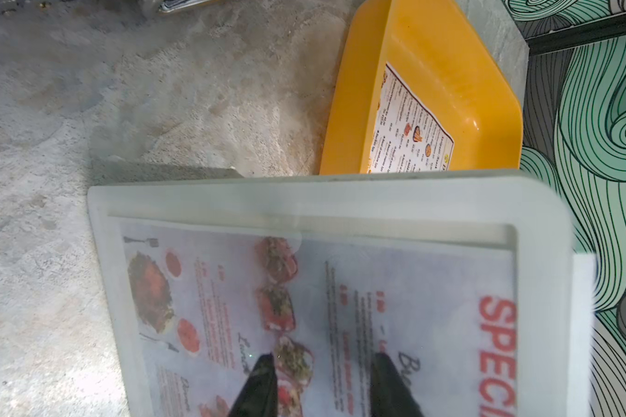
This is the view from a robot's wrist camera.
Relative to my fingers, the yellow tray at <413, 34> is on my right.
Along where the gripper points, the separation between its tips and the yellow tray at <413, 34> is 13.2 in.
